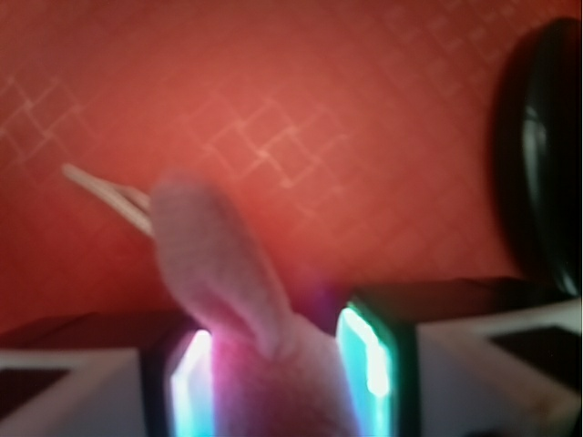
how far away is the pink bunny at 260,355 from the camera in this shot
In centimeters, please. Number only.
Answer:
6.1
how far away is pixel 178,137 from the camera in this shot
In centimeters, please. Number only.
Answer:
6.3
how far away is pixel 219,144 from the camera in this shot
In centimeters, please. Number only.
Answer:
6.4
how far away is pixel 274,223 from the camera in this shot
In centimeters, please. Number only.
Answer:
6.6
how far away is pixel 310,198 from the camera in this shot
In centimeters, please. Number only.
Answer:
6.7
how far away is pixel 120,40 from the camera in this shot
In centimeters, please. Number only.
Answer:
6.2
